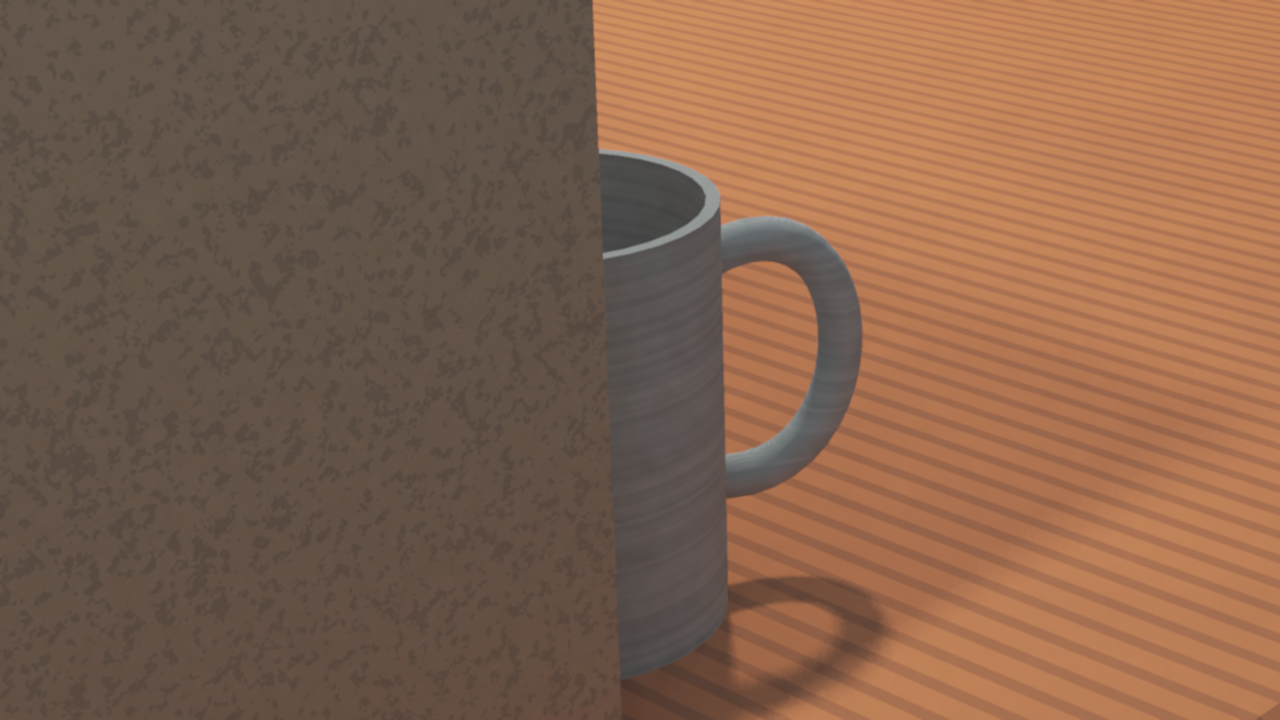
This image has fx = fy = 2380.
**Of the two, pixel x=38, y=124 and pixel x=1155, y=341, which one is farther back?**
pixel x=1155, y=341

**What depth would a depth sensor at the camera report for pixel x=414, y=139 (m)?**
roughly 0.378 meters

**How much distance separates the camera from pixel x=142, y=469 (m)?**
roughly 0.363 meters

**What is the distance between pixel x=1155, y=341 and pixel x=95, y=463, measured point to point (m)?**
roughly 0.377 meters

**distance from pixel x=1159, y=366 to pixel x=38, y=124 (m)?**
roughly 0.382 meters

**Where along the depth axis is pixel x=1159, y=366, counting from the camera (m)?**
roughly 0.643 meters

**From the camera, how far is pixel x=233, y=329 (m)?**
roughly 0.366 meters

